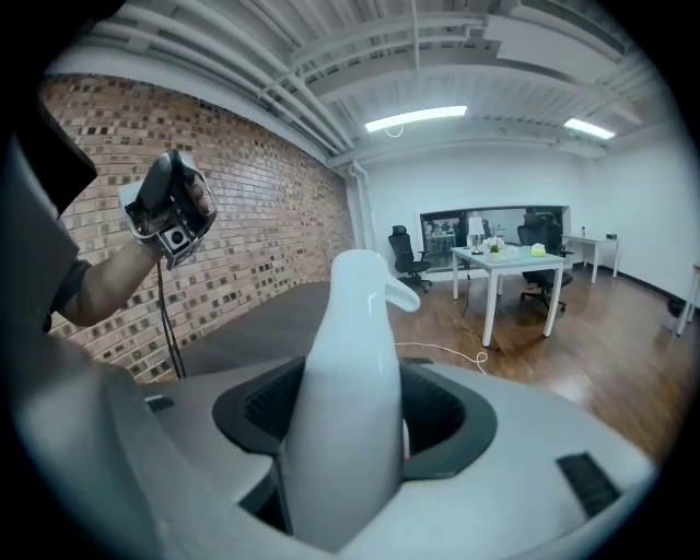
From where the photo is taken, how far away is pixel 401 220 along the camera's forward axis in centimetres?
301.2

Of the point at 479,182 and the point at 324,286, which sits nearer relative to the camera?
the point at 324,286

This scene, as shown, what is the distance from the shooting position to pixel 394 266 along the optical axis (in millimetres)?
3300

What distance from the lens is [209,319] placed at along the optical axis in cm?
81.1

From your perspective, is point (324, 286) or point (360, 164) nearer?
point (324, 286)

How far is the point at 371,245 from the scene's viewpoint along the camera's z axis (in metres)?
3.15

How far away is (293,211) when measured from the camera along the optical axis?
1.66 m

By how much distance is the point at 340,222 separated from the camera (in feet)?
9.32

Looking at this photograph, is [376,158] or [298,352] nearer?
[298,352]

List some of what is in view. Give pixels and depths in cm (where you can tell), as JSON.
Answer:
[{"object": "pitcher", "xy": [356, 317]}, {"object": "brick wall", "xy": [263, 186], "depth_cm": 125.6}]

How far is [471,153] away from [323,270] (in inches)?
133.32

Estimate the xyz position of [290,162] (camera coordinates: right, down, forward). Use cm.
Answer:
(-69.5, -131.3, 160.5)

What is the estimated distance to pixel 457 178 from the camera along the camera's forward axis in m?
2.46

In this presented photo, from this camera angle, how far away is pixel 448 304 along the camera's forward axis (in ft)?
6.96

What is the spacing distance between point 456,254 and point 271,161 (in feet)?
7.75

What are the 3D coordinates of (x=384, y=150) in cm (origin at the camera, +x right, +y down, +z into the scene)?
(51.7, -197.1, 217.2)

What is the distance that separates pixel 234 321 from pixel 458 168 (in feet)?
12.49

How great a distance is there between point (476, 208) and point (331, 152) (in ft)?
9.40
